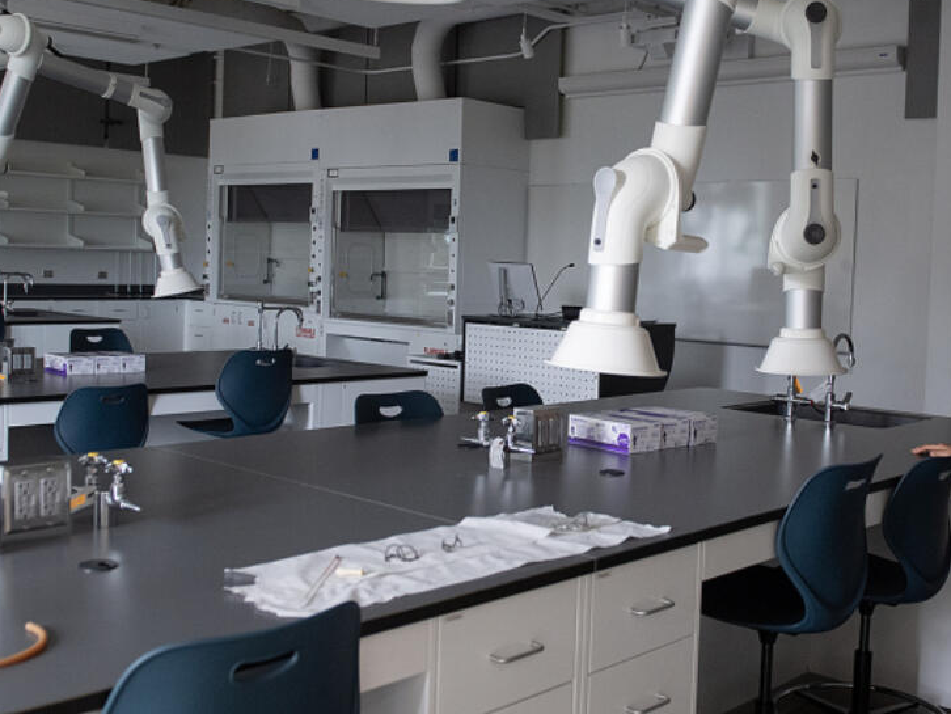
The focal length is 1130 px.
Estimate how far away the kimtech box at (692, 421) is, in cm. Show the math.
Edge pixels: (632, 408), (715, 441)
Real span: about 26.7 cm
Span in pixels = sqrt((715 - 632)^2 + (441 - 408)^2) = 89 px
Distance = focal length * real span / span in pixels = 1130 * 26.7 / 89 = 339.0 cm
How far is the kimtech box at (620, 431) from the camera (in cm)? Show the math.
Edge pixels: (567, 425), (662, 440)
Real span: about 27.2 cm
Span in pixels = sqrt((662 - 567)^2 + (440 - 425)^2) = 96 px
Distance = focal length * real span / span in pixels = 1130 * 27.2 / 96 = 320.2 cm
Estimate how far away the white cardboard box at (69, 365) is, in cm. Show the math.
Edge pixels: (44, 364), (103, 364)
Real span: about 24.6 cm
Span in pixels = 103 - 44 = 59 px
Distance = focal length * real span / span in pixels = 1130 * 24.6 / 59 = 471.2 cm
